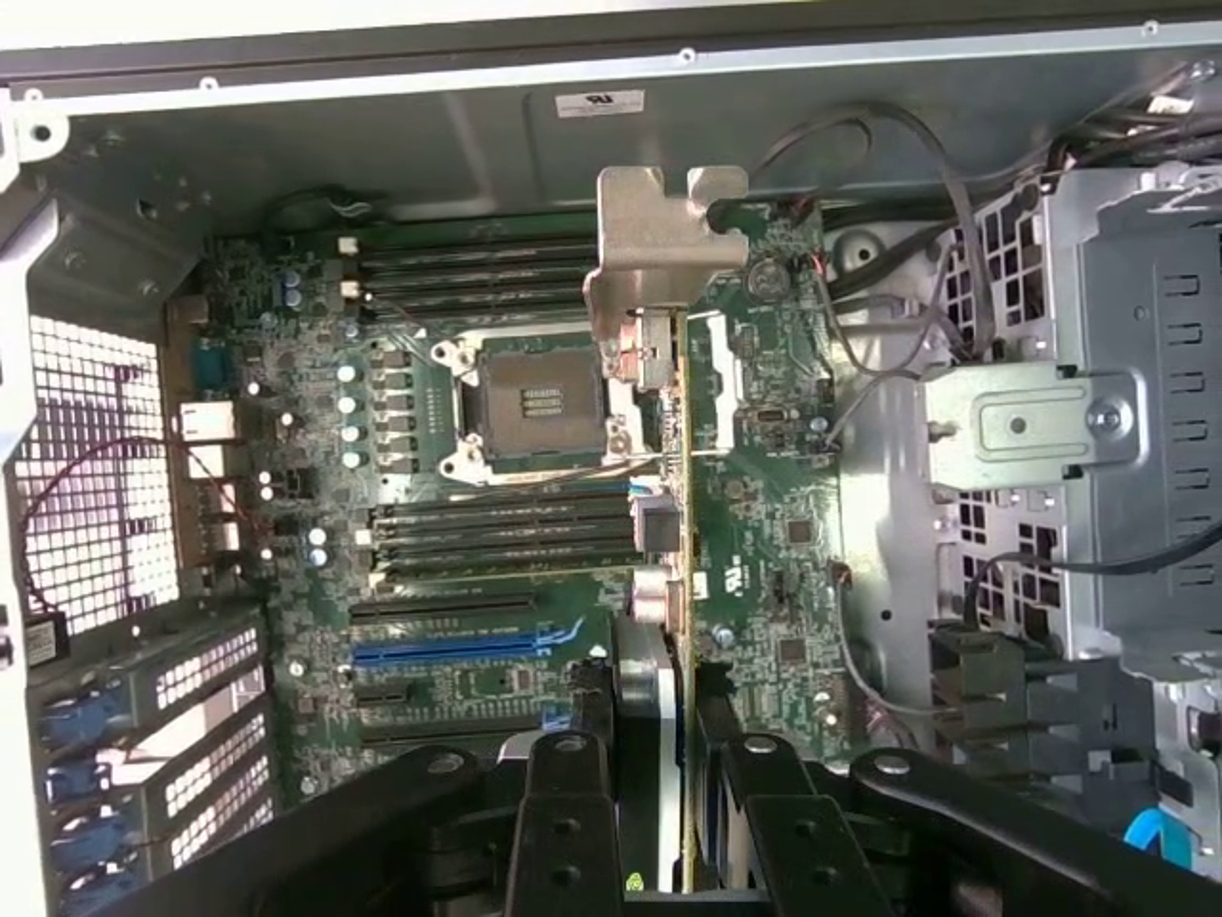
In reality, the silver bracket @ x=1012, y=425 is 47 millimeters wide.
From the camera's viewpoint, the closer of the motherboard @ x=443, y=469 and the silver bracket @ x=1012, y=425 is the silver bracket.
